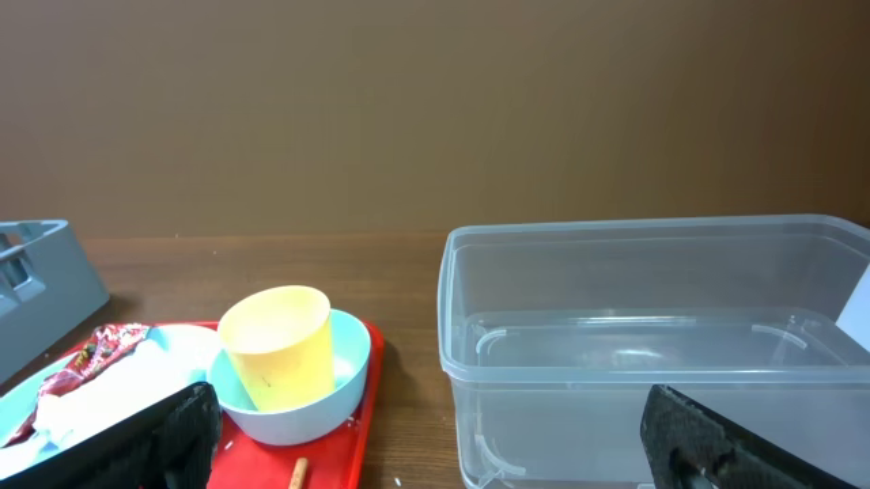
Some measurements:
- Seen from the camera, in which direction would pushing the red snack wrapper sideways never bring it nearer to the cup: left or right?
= left
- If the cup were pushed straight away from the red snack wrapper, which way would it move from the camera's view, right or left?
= right
